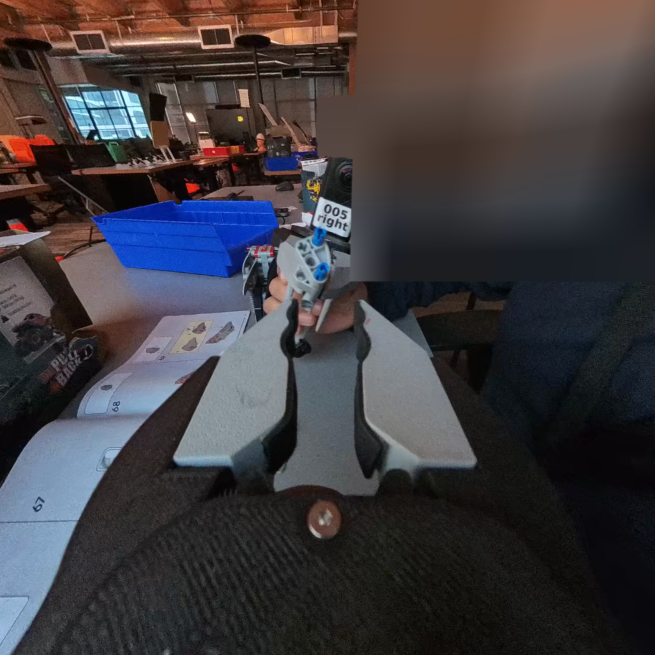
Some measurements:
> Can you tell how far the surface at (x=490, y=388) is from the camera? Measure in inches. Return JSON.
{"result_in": 12.1}
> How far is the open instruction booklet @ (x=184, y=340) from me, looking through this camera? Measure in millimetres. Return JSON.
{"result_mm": 357}
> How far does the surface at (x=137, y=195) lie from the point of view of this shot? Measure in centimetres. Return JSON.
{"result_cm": 323.8}
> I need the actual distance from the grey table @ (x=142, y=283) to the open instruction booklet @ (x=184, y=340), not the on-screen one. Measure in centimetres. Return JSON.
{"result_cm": 24.8}
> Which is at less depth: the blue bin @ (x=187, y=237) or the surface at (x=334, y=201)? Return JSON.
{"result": "surface at (x=334, y=201)"}
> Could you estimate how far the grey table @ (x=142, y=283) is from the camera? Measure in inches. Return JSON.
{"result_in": 20.3}
